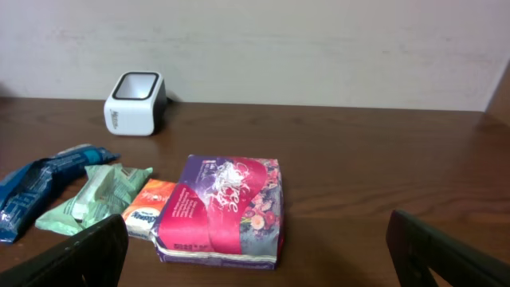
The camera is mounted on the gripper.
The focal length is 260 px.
To line up the gripper with the green packet seen at (105, 196), which way, right or left, should the green packet seen at (105, 196) be moved in the camera's view?
right
With sorted(objs, key=lambda o: o.x), would the blue packet seen at (34, 184) appear after or before a detection at the image's centre column?
before
As the camera sees it, are both 'the gripper isn't left of the green packet seen at (105, 196)' and 'the green packet seen at (105, 196) isn't right of the gripper' true?
yes
Which direction, left or right, do you sweep the blue packet seen at (34, 184) to get it closer to the gripper, as the camera sees it?
right
